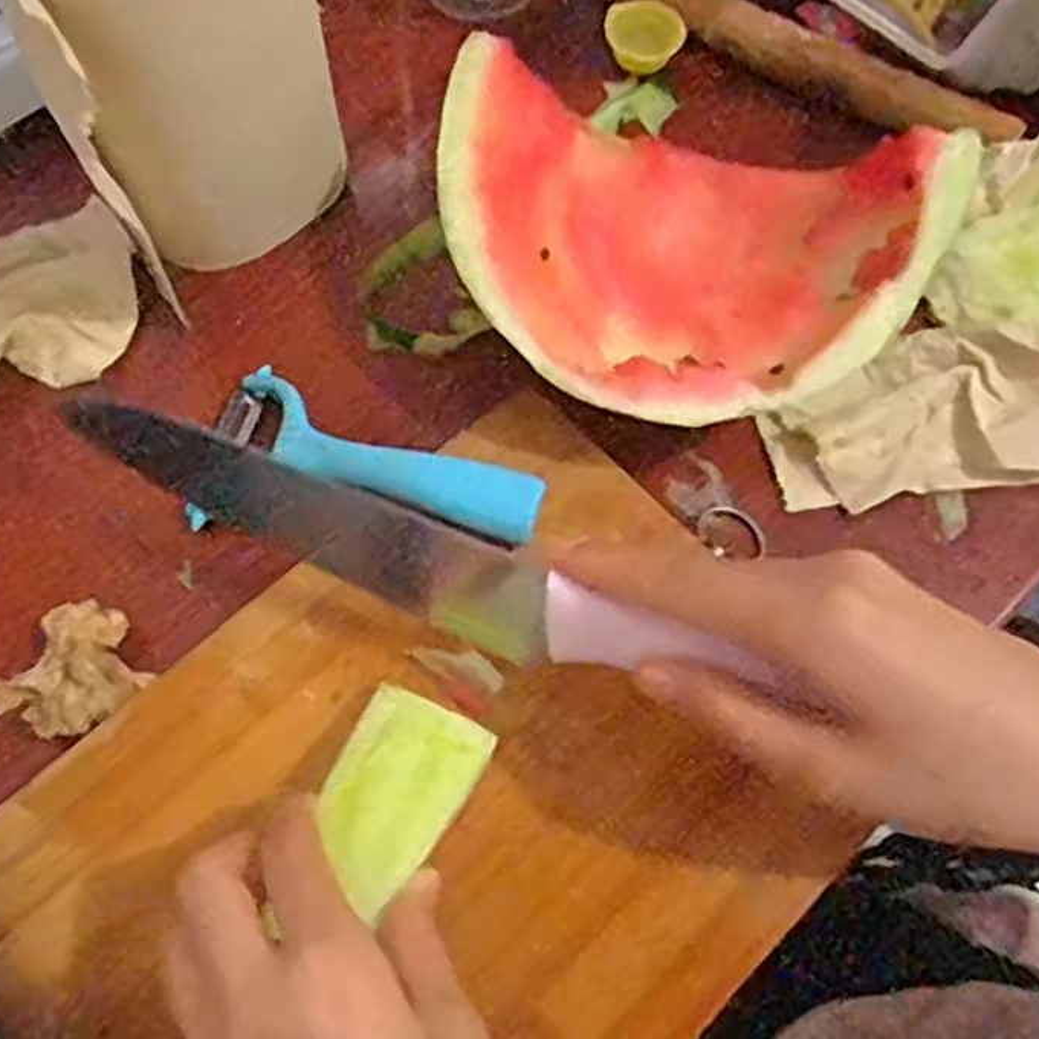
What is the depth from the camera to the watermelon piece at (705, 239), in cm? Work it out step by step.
Edge pixels: (438, 128), (957, 232)
Real size across the line of sight ≈ 20.6 cm
Size in pixels = sqrt((957 - 438)^2 + (232 - 128)^2) = 529 px
Focal length ≈ 970 px
Distance from the camera = focal length * real size / size in pixels = 970 * 20.6 / 529 = 37.8 cm
